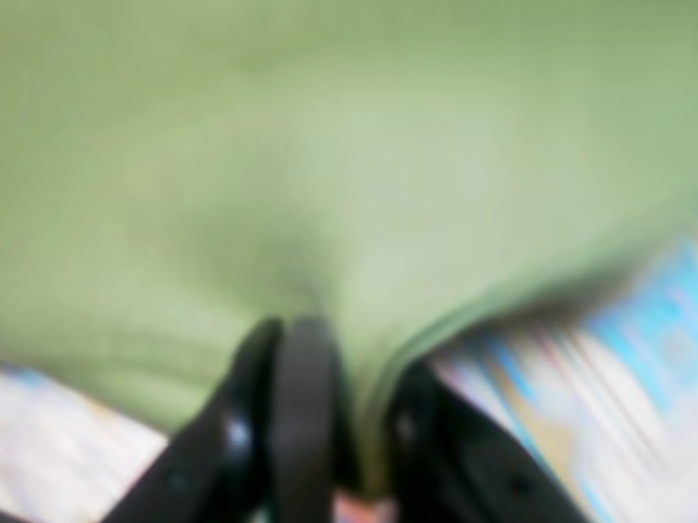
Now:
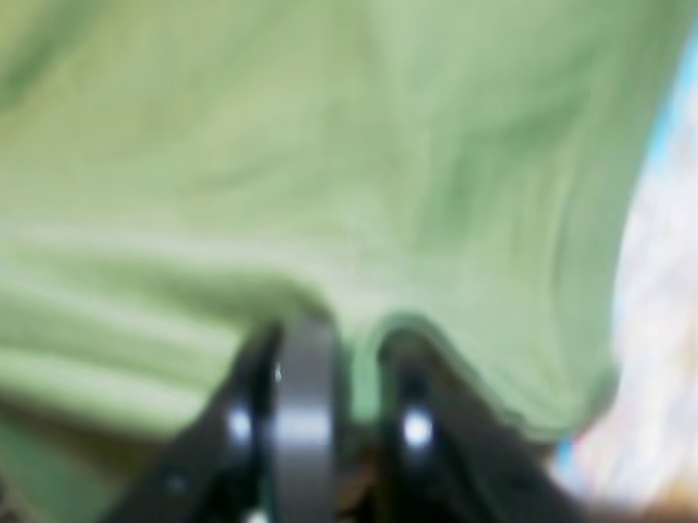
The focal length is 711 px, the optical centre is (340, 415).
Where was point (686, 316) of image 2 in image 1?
out of view
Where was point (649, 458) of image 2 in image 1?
out of view
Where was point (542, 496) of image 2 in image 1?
on the gripper
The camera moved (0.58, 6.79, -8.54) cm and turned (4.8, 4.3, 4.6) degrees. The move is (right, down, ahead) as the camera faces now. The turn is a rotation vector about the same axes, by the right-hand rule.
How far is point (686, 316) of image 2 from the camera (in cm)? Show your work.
Same point in image 1: out of view, so can't triangulate
Depth ~ 24.3 cm
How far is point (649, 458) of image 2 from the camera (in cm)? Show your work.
Same point in image 1: out of view, so can't triangulate
Depth ~ 24.4 cm
